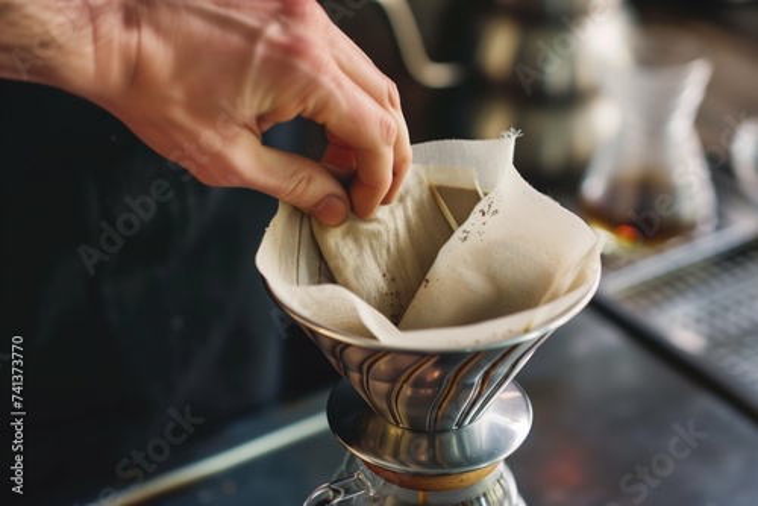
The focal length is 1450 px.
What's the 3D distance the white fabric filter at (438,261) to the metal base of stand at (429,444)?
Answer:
7.6 centimeters
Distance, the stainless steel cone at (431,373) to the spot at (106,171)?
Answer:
39.3 centimeters
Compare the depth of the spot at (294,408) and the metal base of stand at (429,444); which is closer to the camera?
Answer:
the metal base of stand at (429,444)
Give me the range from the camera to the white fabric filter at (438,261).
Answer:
56.4 centimeters
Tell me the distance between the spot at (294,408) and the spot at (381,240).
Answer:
25.0 centimeters
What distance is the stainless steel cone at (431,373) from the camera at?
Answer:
49.8 centimeters
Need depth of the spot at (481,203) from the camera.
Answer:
56.5 centimeters
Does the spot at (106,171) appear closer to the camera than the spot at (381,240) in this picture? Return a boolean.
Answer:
false
